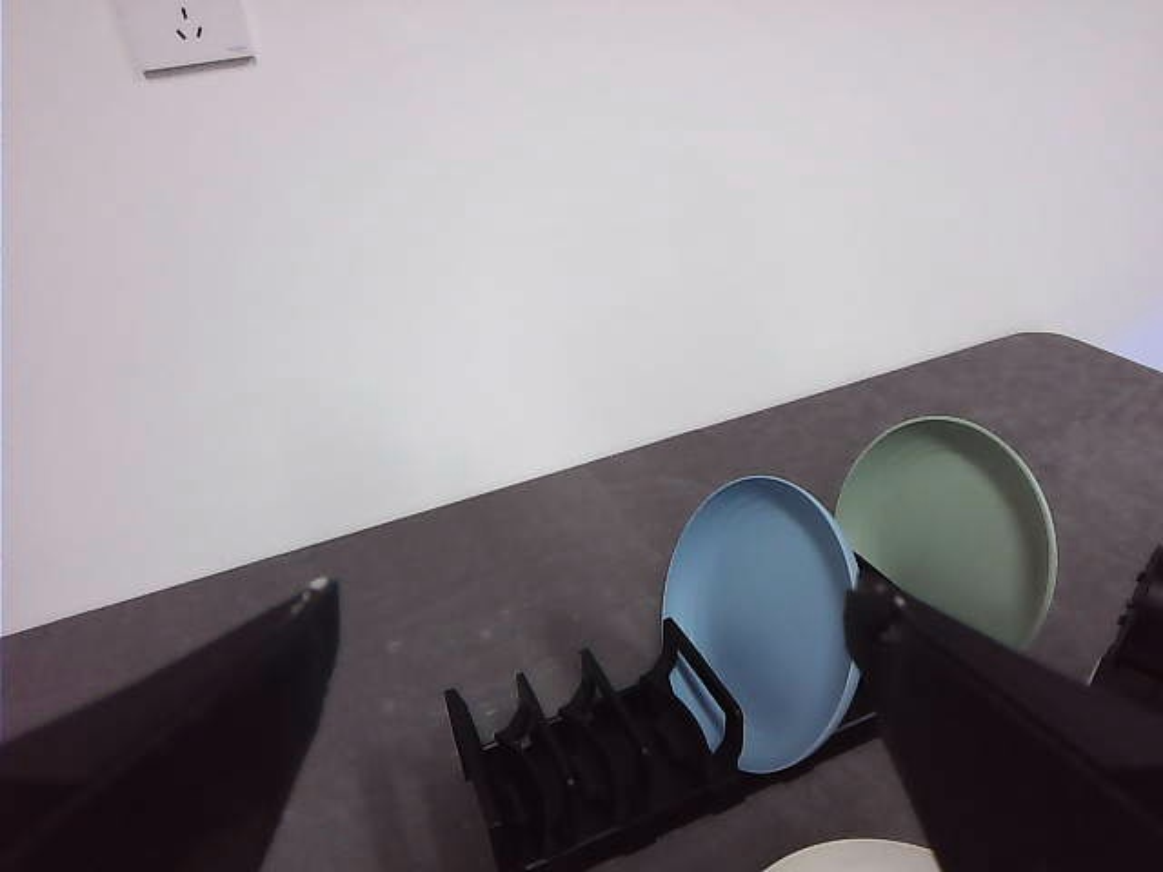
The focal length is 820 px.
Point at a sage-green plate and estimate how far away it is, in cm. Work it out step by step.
Position in the image: (953, 520)
Opposite edges: (855, 462), (1057, 570)
Apparent size = sqrt((1057 - 855)**2 + (570 - 462)**2) = 229 px
Actual size ~ 17.7 cm
Distance = focal length * actual size / apparent size = 820 * 17.7 / 229 = 63.4 cm
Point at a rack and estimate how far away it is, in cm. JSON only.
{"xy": [582, 771], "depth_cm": 57.6}
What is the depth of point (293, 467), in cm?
84.0
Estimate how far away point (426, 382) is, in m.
0.856
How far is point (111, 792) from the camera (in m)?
0.077
